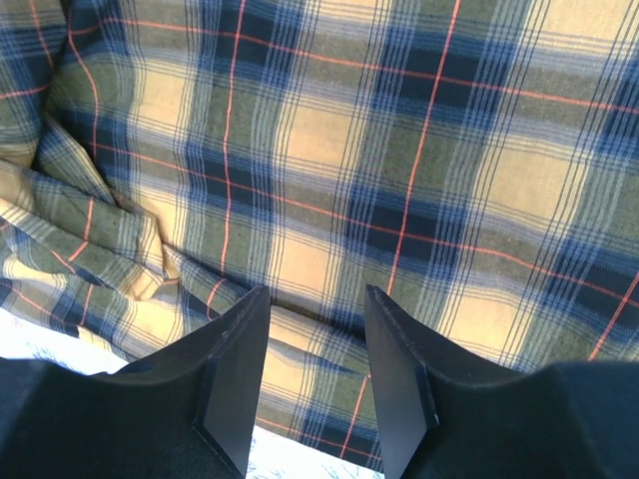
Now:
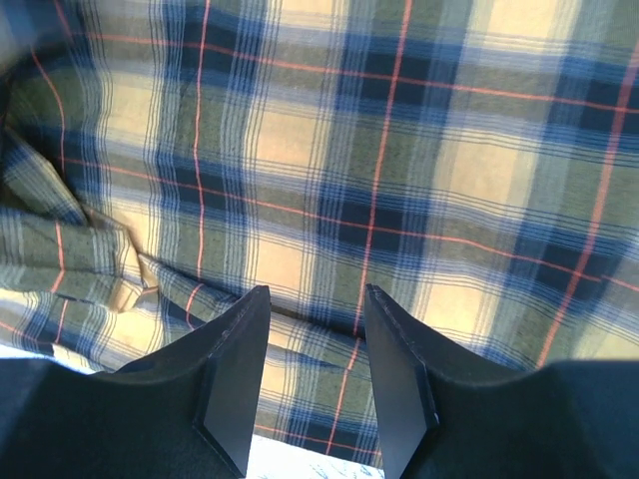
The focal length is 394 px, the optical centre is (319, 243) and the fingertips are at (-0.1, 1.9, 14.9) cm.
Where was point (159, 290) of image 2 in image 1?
[179, 282]
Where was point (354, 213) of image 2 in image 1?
[386, 217]
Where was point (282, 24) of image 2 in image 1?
[321, 14]
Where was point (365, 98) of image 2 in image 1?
[405, 97]
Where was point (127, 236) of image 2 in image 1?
[154, 223]
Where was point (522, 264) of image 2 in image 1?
[562, 284]
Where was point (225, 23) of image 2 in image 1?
[262, 11]
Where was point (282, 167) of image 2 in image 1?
[312, 165]
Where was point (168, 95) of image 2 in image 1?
[200, 85]
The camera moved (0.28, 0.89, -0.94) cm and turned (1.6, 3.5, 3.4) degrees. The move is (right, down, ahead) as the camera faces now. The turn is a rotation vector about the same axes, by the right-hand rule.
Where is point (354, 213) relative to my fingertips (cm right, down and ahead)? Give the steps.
Same point in image 1: (386, 217)
Lens distortion: small
With the camera's turn undone = (386, 217) rotated by (-1.6, -3.5, -3.4) degrees = (360, 225)
Disparity in y = 225 - 213 = 12 px
Pixels from centre = 225 - 243 = -18 px
Depth = (focal length × move down - pixels from centre × move ahead) / disparity = (394 × 0.89 - (-18) × (-0.94)) / 12 = (350.66 - 16.92) / 12 = 333.74 / 12 = 27.8 cm
Right of the camera = (x - centre x) × depth / focal length = (354 - 319) × 27.8 / 394 = 2.5 cm
Down from the camera = (y - centre y) × depth / focal length = (213 - 243) × 27.8 / 394 = -2.1 cm
From the fingertips = (right, down, depth) - fingertips = (2.5, -2.1, 27.8) - (-0.1, 1.9, 14.9) = (2.6, -4.0, 12.9) cm
Between the fingers? no
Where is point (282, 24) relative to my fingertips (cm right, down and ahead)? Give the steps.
Same point in image 1: (321, 14)
Lens distortion: small
With the camera's turn undone = (321, 14) rotated by (-1.6, -3.5, -3.4) degrees = (284, 29)
Disparity in y = 29 - 24 = 5 px, too small to triangulate
Estimated depth ≈ 26.2 cm
Right of the camera ≈ -2.5 cm
Down from the camera ≈ -14.8 cm
From the fingertips = (right, down, depth) - fingertips = (-2.5, -14.8, 26.2) - (-0.1, 1.9, 14.9) = (-2.4, -16.7, 11.3) cm
Between the fingers? no
